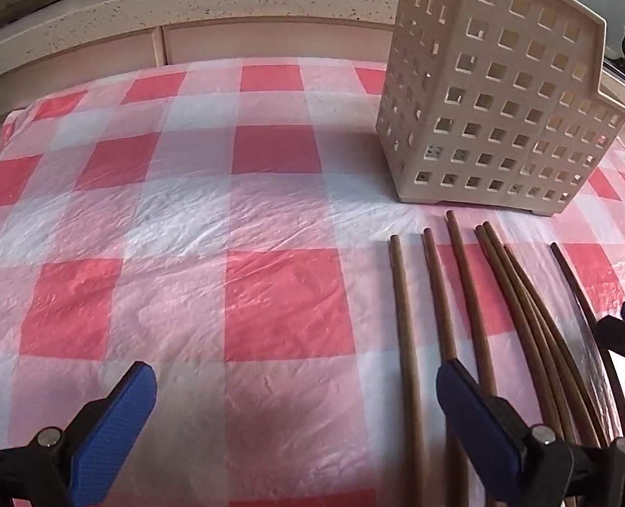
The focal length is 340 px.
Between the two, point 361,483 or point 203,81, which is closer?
point 361,483

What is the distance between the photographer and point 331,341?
0.144 metres

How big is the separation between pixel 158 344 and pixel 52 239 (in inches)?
4.14

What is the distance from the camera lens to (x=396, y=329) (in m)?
0.150

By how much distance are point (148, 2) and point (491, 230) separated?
339 mm

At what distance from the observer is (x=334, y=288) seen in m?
0.160

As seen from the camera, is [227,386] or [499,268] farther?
[499,268]

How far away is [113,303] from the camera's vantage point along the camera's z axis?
14.3 centimetres

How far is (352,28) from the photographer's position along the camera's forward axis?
28.8 centimetres

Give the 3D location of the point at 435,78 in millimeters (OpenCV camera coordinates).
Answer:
(56, -79, 133)

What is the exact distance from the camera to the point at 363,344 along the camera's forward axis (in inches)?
5.68

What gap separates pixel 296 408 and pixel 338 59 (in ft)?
1.102

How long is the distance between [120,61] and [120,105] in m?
0.086

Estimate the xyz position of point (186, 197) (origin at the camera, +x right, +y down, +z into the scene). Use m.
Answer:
(-0.073, -0.033, 0.187)

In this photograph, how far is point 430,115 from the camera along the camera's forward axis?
5.81 inches

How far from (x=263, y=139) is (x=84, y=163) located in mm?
133

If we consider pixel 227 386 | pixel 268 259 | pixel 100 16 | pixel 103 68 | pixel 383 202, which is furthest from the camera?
pixel 103 68

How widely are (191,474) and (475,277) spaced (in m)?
0.167

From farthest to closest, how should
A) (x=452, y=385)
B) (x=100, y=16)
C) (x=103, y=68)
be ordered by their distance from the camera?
(x=103, y=68) → (x=100, y=16) → (x=452, y=385)

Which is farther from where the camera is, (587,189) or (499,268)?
(587,189)

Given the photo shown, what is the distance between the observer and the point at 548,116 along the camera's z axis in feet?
0.464

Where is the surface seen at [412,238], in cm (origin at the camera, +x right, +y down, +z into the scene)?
(5.5, -0.9, 18.4)

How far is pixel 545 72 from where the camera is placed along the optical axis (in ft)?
0.393
